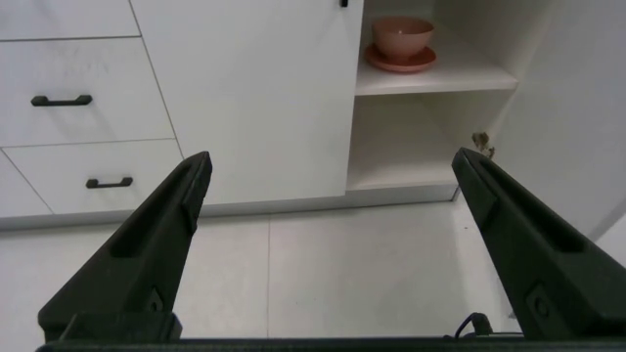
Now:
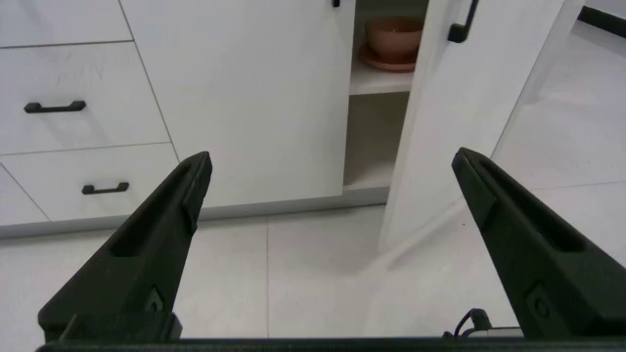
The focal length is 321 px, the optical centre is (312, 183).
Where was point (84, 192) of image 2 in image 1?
[88, 186]
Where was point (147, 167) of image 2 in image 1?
[151, 163]
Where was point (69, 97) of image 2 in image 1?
[76, 91]
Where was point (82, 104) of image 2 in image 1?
[89, 98]
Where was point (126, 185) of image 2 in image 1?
[130, 180]
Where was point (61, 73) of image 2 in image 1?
[68, 67]
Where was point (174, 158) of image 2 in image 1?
[178, 155]
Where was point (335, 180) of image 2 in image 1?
[338, 180]
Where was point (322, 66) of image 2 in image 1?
[328, 65]
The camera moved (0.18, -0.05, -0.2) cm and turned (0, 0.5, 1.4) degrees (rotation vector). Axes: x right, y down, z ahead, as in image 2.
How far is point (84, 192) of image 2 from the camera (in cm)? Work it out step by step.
In image 1: (88, 186)
Lens distortion: small
Corrected for the turn = (88, 186) rotated by (0, -0.5, -1.4) degrees = (84, 192)
Shift in x = 84 − 84 = 0 px, too small to triangulate
Depth ≈ 73.1 cm
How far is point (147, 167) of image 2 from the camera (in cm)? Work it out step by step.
In image 1: (151, 163)
Lens distortion: small
Corrected for the turn = (151, 163) rotated by (0, -0.5, -1.4) degrees = (147, 167)
Shift in x = 147 − 147 = 0 px, too small to triangulate
Depth ≈ 72.2 cm
